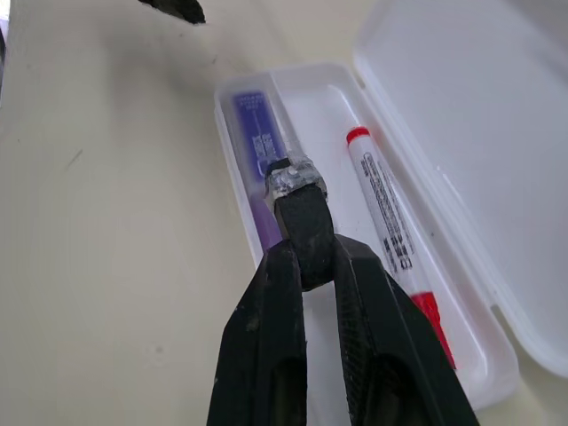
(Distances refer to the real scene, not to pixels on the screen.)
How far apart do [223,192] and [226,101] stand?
6.7 centimetres

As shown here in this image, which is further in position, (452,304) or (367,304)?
(452,304)

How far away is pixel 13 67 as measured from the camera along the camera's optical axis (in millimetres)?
244

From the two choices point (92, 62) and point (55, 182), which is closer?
point (55, 182)

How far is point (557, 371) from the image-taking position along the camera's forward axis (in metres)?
0.125

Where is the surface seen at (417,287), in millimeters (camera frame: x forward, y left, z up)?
(153, -61, -33)

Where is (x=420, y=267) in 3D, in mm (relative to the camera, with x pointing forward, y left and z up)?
(159, -65, -25)

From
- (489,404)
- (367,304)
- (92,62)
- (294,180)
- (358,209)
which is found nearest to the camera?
(367,304)

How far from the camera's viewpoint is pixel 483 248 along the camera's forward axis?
15.6 cm

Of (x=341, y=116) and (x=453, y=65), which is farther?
(x=341, y=116)

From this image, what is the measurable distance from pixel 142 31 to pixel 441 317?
0.277m

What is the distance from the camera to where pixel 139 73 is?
9.43 inches

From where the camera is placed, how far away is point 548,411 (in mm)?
144

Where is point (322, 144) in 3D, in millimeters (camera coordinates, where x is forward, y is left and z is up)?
(205, -26, 41)

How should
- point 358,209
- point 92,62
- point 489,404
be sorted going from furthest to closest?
point 92,62 → point 358,209 → point 489,404

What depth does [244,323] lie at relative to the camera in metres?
0.068

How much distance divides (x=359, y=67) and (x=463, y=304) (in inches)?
6.47

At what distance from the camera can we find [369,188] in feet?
0.609

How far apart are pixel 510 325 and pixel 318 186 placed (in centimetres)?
10.7

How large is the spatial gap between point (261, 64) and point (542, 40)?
0.164m

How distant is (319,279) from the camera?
0.308 ft

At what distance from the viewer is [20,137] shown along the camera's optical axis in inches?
8.32

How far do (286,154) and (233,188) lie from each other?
3.5 centimetres
